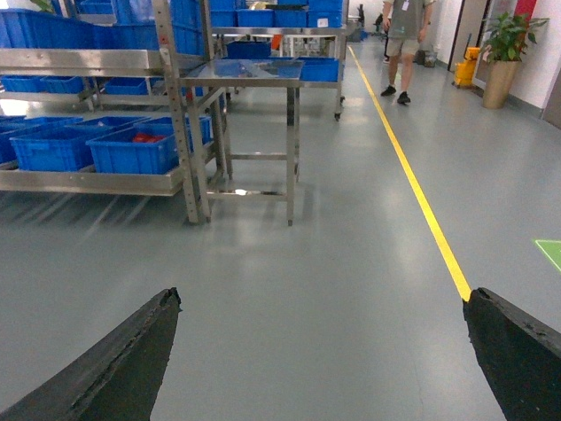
Question: point (42,125) or the bottom shelf at (87,182) nearer to camera
Answer: bottom shelf at (87,182)

Question: how far away is point (31,47) from the camera in this shot
Report lengths in cm. A rough figure will do. Number only.
Answer: 151

Question: Work out whether point (75,44) or point (504,354) is the more distant one.
Answer: point (75,44)

Question: Which is nearer to the camera, would you say: point (146,362) or point (290,181)?
Answer: point (146,362)

